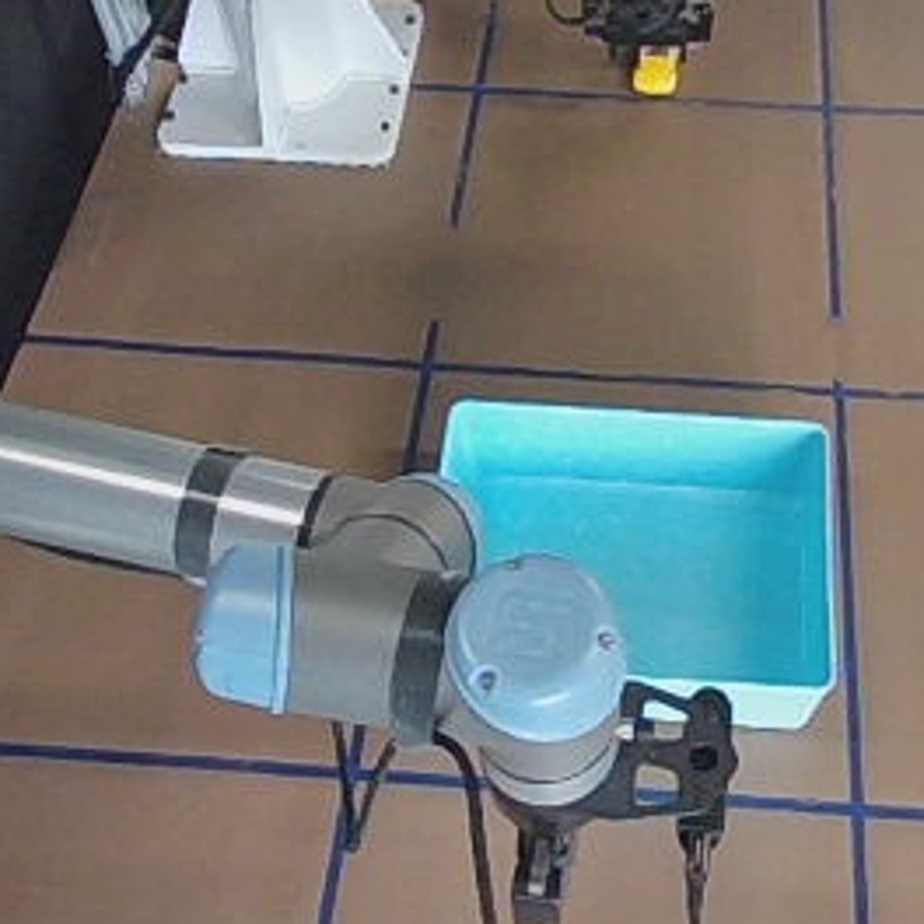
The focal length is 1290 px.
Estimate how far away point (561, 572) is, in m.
0.56
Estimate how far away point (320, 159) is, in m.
1.41
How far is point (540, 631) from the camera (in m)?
0.55
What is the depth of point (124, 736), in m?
1.04
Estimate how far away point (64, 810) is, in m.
1.01
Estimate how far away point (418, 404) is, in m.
1.23
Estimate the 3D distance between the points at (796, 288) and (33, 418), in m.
0.79
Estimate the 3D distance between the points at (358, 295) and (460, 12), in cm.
45.4
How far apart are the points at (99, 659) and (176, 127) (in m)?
0.63
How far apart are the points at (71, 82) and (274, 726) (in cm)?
90.4
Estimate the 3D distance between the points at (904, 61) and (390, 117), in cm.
60.2
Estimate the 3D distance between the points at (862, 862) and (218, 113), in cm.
102.5
